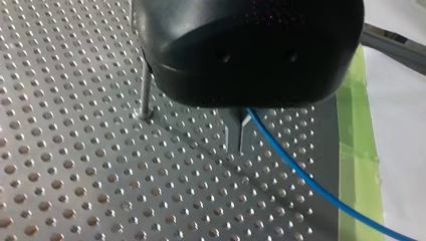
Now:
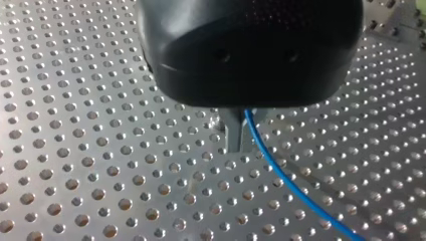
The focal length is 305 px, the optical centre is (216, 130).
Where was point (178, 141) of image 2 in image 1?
[104, 129]
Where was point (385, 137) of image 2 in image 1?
[281, 121]
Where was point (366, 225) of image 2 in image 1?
[254, 191]
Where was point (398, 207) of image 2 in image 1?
[282, 176]
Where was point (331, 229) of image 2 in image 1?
[226, 195]
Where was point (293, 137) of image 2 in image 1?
[205, 123]
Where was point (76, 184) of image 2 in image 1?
[14, 168]
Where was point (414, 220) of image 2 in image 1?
[293, 186]
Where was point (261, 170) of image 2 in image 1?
[175, 151]
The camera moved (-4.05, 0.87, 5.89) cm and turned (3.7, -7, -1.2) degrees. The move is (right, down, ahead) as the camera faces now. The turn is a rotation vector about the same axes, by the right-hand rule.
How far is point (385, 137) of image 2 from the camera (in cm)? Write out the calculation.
In image 1: (281, 121)
Lens distortion: small
Corrected for the turn = (281, 121) rotated by (-3.7, 7, 1.2) degrees = (321, 143)
Parallax in x = 321 - 385 = -64 px
Pixels from centre = 321 - 216 = 105 px
Depth = (focal length * move right - pixels from centre * move ahead) / parallax = (305 * (-4.05) - 105 * 5.89) / (-64) = (-1235.25 - 618.45) / (-64) = -1853.7 / (-64) = 29.0 cm
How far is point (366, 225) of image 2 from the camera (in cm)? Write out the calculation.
In image 1: (254, 191)
Lens distortion: small
Corrected for the turn = (254, 191) rotated by (-3.7, 7, 1.2) degrees = (292, 215)
Parallax in x = 292 - 366 = -74 px
Pixels from centre = 292 - 216 = 76 px
Depth = (focal length * move right - pixels from centre * move ahead) / parallax = (305 * (-4.05) - 76 * 5.89) / (-74) = (-1235.25 - 447.64) / (-74) = -1682.89 / (-74) = 22.7 cm
